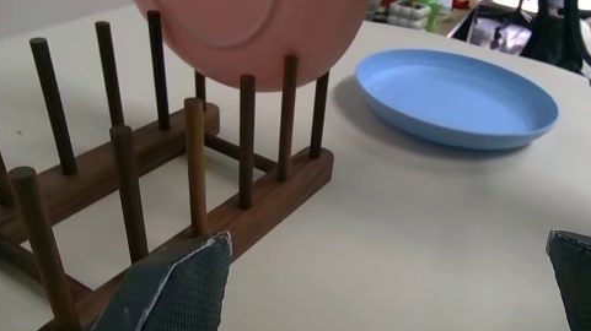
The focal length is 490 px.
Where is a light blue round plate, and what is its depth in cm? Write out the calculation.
Location: (458, 96)
Endpoints: (356, 78), (553, 123)
Size in pixels = √((553 - 356)² + (123 - 78)²) = 202 px
Real size ≈ 19.2 cm
Distance from the camera = focal length · real size / size in pixels = 490 · 19.2 / 202 = 46.6 cm
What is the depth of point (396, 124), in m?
0.41
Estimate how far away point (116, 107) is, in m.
0.29
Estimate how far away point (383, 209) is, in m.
0.33
